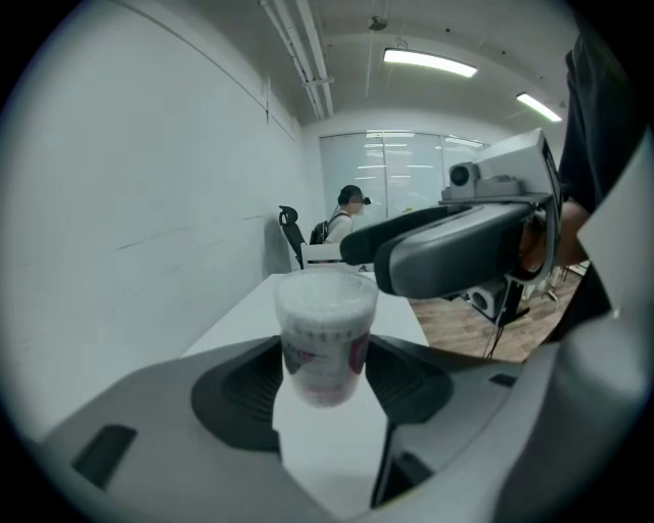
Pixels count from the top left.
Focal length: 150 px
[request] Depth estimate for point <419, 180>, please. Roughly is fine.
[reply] 8 ft or so.
